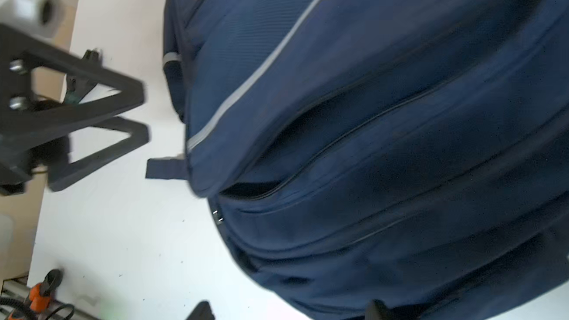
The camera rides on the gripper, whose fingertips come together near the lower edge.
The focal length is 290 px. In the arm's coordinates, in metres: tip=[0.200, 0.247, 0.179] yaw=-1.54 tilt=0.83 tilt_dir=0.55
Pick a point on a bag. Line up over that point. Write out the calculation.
Bag: at (425, 75)
Where the gripper would land: (353, 275)
Gap right in the picture ~ 0.047 m
Gap up in the picture ~ 0.087 m
Picture right, in the arm's axes = (cos(yaw), sin(yaw)) = (cos(-1.54), sin(-1.54)) = (0.031, -1.000)
Picture up, in the arm's axes = (-sin(yaw), cos(yaw)) = (1.000, 0.031)
Move = gap right * picture right + gap up * picture up = 0.047 * (0.031, -1.000) + 0.087 * (1.000, 0.031) = (0.088, -0.044) m
Goal = tip + move = (0.200, 0.247) + (0.088, -0.044) = (0.288, 0.203) m
Length of the move = sqrt(0.088**2 + (-0.044)**2) = 0.098 m
Lined up before the move (within 0.02 m)? 0.098 >= 0.02, so no
